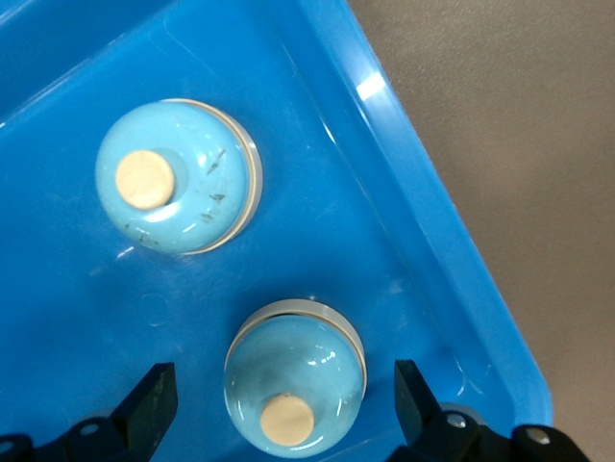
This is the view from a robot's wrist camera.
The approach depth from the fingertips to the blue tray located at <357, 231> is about 0.9 centimetres.
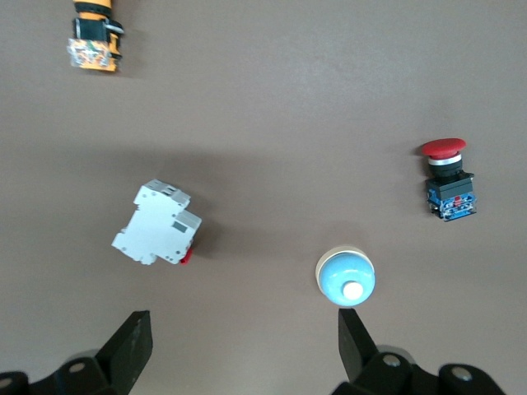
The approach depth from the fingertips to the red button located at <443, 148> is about 14.8 centimetres.
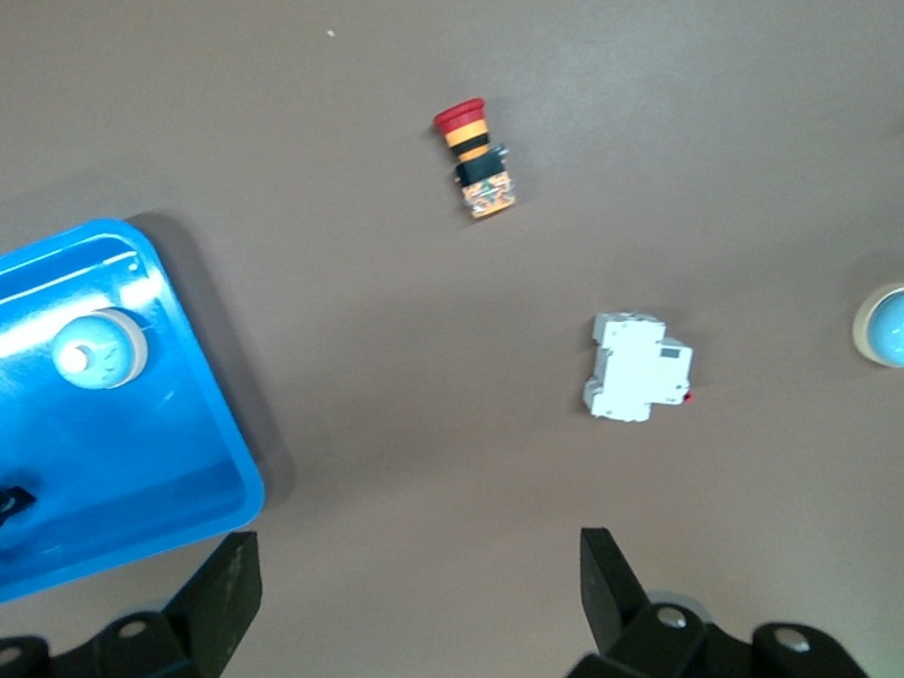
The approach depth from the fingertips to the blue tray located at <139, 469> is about 30.0 centimetres.
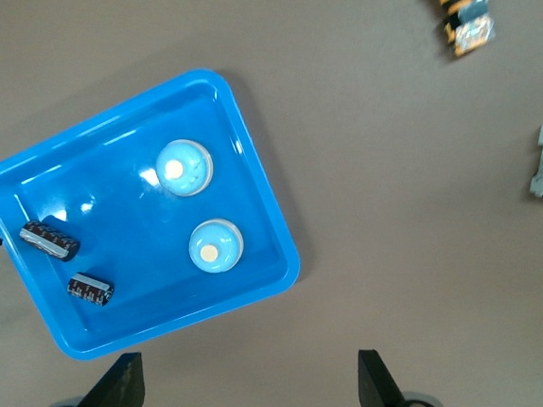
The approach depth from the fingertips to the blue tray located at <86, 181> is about 29.5 centimetres.
